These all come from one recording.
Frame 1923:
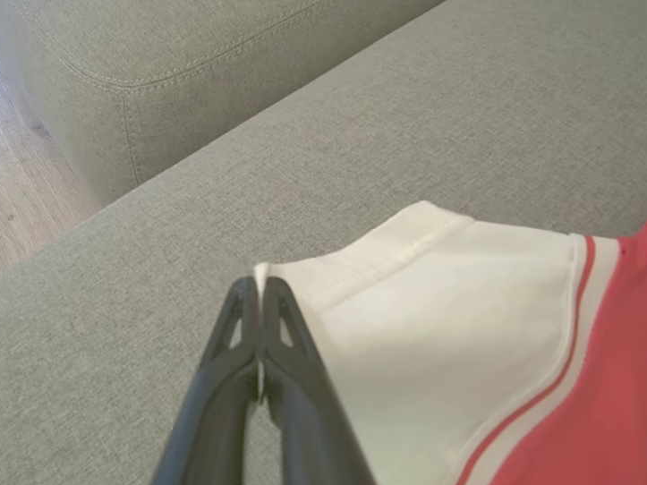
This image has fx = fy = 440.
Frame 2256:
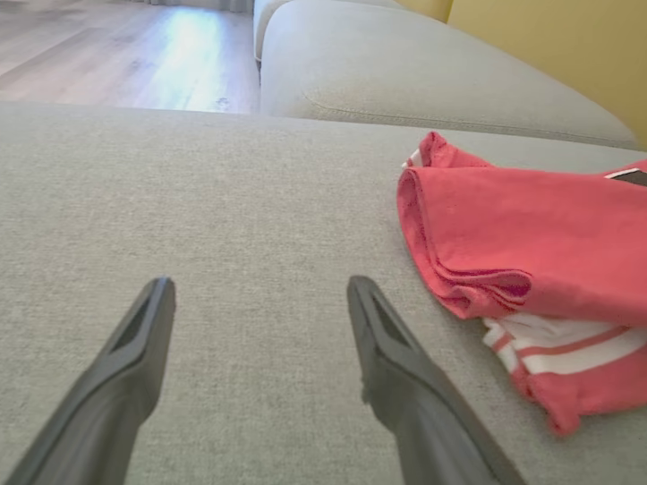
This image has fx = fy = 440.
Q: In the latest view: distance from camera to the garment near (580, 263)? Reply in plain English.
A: Depth: 227 mm.
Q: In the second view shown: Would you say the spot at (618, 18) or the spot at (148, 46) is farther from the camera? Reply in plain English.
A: The spot at (148, 46).
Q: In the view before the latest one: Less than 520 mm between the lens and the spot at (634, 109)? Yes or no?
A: yes
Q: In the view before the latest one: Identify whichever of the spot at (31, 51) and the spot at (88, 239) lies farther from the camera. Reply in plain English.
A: The spot at (31, 51), I'd say.
